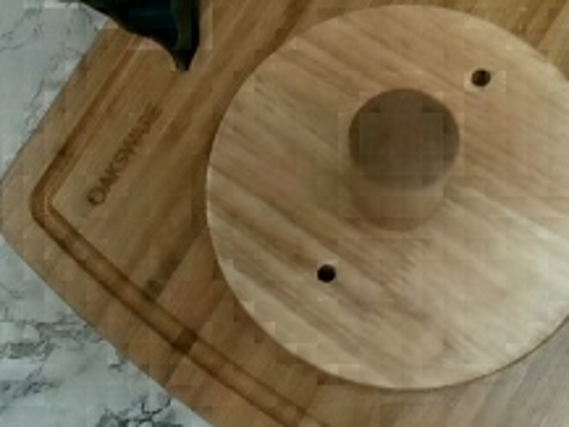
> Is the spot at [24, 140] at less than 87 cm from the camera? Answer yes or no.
yes
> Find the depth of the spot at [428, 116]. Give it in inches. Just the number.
9.1
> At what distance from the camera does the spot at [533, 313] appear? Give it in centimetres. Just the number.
28.3
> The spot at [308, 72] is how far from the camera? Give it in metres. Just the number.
0.306
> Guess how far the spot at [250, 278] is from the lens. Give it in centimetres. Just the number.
29.4
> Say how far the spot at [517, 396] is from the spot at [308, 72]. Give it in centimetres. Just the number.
14.2
